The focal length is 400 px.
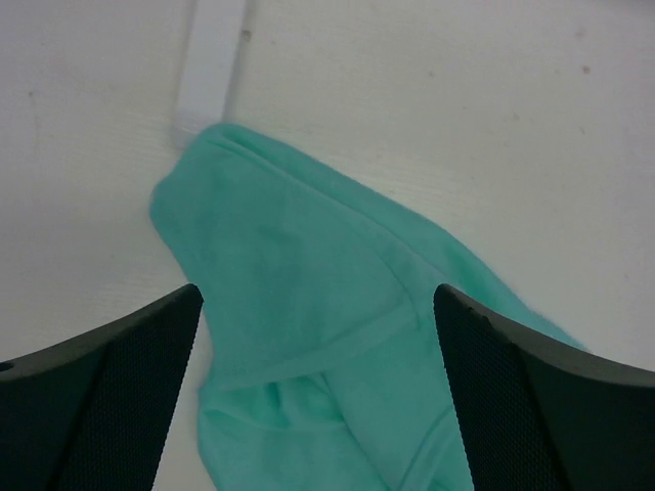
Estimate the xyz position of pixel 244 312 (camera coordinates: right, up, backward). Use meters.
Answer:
(-0.062, -0.044, -0.277)

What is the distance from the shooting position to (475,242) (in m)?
0.309

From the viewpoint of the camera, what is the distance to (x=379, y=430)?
29.4 centimetres

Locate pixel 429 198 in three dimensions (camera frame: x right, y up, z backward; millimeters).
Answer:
(71, 37, -299)

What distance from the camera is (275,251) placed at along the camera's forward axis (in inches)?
10.76

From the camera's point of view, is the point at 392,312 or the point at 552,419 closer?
the point at 552,419

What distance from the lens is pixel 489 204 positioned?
1.009 ft

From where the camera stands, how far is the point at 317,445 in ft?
0.932

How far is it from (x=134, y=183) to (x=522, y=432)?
0.265 meters

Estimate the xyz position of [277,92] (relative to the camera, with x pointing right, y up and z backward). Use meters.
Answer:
(-0.039, 0.108, -0.275)

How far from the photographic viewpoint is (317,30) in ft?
0.904

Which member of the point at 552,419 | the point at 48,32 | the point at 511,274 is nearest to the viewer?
the point at 552,419

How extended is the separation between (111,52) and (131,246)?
126 millimetres

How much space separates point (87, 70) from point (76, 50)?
1.3cm

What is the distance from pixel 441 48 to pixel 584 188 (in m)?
0.161

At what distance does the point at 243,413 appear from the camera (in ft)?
0.879

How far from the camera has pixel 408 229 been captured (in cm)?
28.6

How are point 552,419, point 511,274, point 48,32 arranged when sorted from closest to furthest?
1. point 552,419
2. point 48,32
3. point 511,274

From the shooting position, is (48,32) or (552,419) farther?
(48,32)

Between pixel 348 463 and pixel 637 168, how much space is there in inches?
13.02

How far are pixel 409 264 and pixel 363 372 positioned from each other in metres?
0.083

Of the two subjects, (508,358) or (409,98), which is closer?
(508,358)

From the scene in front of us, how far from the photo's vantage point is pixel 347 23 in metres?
0.278
